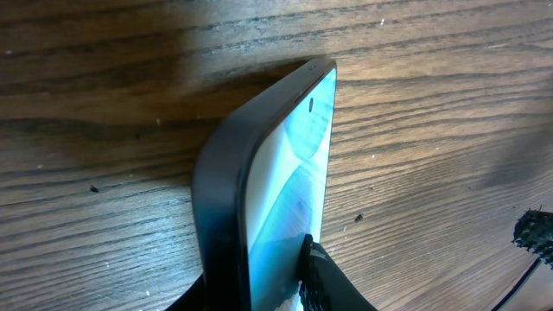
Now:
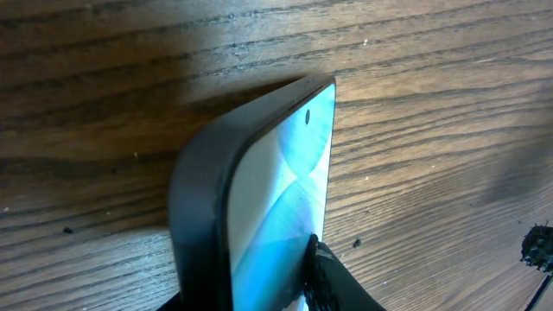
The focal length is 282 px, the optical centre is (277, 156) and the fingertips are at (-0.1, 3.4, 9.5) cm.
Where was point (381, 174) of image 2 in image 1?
[387, 153]
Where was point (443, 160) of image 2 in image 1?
[448, 143]
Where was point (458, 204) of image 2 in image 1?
[457, 186]
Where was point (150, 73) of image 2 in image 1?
[175, 42]
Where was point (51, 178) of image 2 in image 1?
[80, 139]
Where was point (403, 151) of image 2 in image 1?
[409, 132]
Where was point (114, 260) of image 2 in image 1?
[135, 220]
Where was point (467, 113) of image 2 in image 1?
[475, 98]
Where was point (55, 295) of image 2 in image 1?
[81, 248]
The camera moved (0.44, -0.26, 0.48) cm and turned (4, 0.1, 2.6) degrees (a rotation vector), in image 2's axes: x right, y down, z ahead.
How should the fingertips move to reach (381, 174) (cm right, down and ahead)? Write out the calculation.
In image 1: (387, 153)
Lens distortion: small
Without the rotation = (387, 153) rotated by (-4, -0.1, -2.6) degrees = (387, 168)
Disparity in x = 387 - 381 = 6 px, too small to triangulate
Estimated depth ≈ 12.5 cm
Right of the camera = (x - centre x) × depth / focal length = (381 - 277) × 12.5 / 282 = 4.6 cm
Down from the camera = (y - centre y) × depth / focal length = (174 - 156) × 12.5 / 282 = 0.8 cm
Offset = (right, down, depth) - fingertips = (4.6, 0.8, 12.5) - (-0.1, 3.4, 9.5) = (4.7, -2.6, 3.0) cm
Between the fingers? no
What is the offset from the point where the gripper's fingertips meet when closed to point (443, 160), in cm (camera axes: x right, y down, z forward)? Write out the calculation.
In image 1: (448, 143)
Lens distortion: small
Without the rotation = (448, 143) rotated by (-4, -0.1, -2.6) degrees = (447, 155)
Disparity in y = 155 - 160 = -5 px, too small to triangulate
Estimated depth ≈ 13.9 cm
Right of the camera = (x - centre x) × depth / focal length = (443 - 277) × 13.9 / 282 = 8.2 cm
Down from the camera = (y - centre y) × depth / focal length = (160 - 156) × 13.9 / 282 = 0.2 cm
Offset = (right, down, depth) - fingertips = (8.2, 0.2, 13.9) - (-0.1, 3.4, 9.5) = (8.3, -3.2, 4.4) cm
Between the fingers? no
